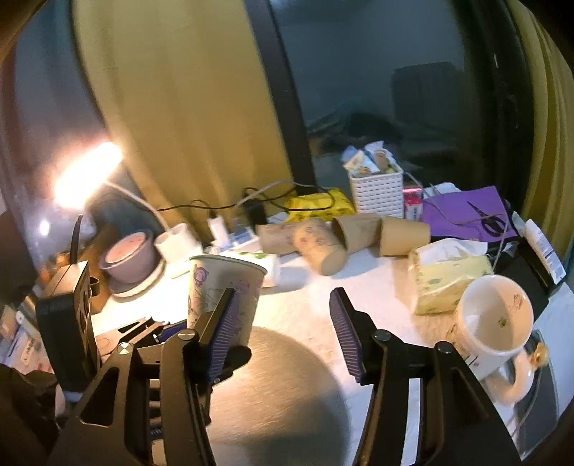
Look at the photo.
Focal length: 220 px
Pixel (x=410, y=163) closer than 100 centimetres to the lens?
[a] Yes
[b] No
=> [a] Yes
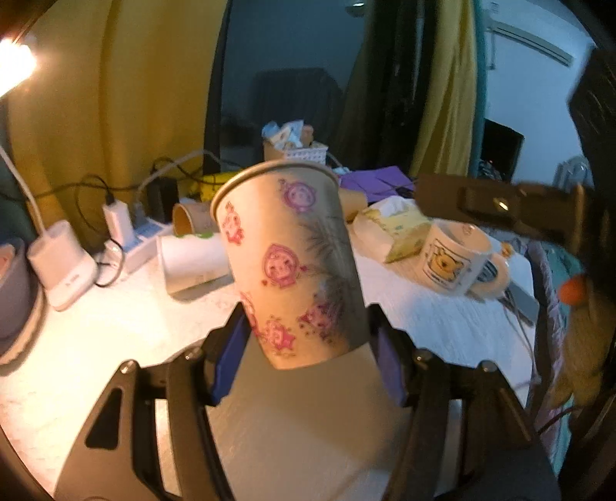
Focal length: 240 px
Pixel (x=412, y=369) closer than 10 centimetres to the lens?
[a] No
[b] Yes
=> [b] Yes
